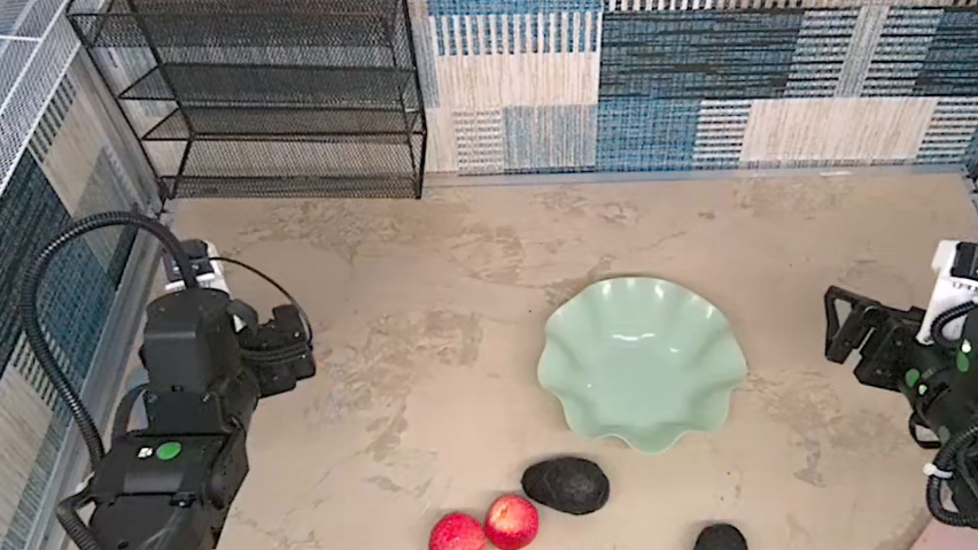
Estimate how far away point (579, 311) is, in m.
1.02
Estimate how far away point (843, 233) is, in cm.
119.5
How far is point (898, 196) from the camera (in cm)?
122.7
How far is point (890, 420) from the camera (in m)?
0.99
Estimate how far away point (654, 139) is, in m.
1.24
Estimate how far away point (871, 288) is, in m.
1.12
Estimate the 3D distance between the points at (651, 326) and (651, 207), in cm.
22.1
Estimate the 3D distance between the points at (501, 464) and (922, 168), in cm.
77.4
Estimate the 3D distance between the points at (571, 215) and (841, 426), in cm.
44.2
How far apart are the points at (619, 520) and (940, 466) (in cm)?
37.9
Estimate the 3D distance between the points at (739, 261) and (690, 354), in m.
0.18
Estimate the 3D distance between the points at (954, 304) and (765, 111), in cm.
54.1
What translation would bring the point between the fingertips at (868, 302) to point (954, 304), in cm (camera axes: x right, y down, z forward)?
2.8, -0.3, -11.6
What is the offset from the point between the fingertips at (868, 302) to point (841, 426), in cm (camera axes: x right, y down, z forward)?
2.7, 14.8, 15.2
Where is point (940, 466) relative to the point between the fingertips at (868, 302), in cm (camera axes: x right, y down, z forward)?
-2.3, 11.1, -20.2
